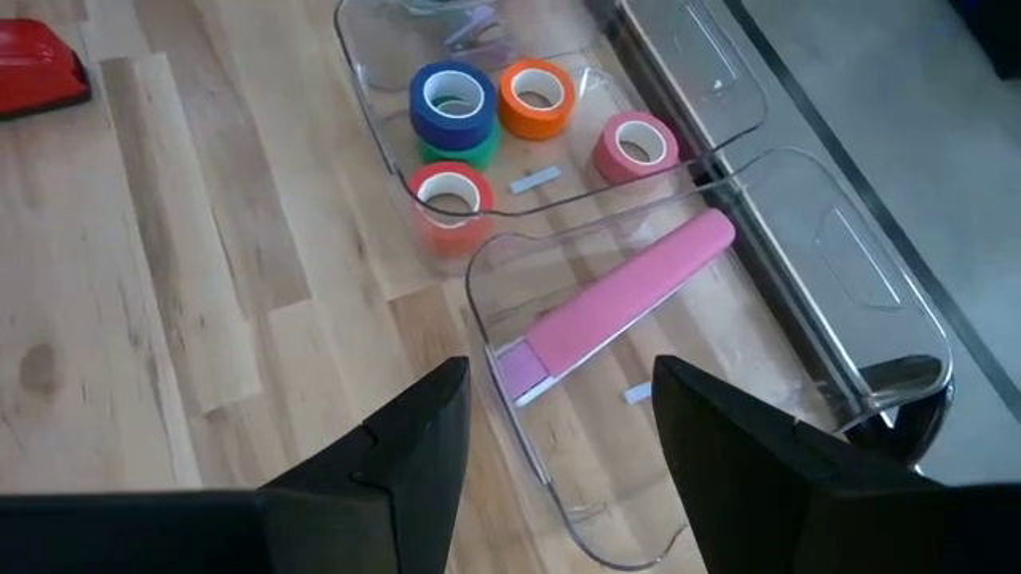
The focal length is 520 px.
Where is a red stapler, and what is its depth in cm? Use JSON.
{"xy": [43, 78], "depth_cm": 33.6}
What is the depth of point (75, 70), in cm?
35.0
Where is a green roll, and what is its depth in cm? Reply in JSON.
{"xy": [476, 157], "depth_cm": 38.4}
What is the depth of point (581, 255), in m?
0.395
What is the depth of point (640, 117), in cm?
42.2
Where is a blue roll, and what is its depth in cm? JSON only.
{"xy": [455, 128], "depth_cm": 35.6}
